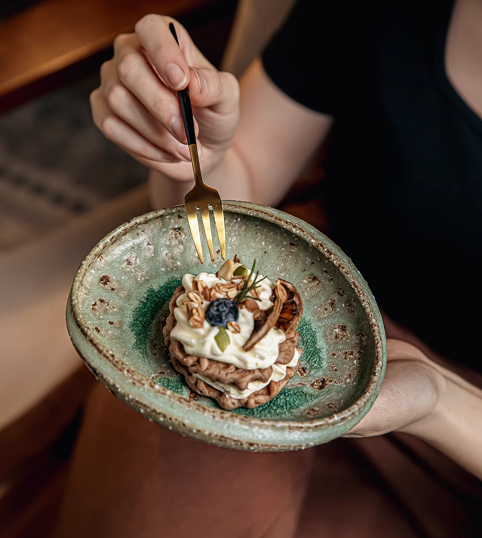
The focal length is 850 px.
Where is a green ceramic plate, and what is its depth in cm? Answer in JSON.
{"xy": [142, 309], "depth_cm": 47.7}
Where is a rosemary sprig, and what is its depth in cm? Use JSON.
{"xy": [249, 287], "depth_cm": 44.6}
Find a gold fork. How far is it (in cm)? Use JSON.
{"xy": [200, 187], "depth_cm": 48.8}
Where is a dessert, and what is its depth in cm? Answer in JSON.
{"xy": [234, 334], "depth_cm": 43.8}
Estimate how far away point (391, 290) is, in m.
0.631
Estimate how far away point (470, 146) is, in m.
0.589
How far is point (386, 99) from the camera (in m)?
0.629
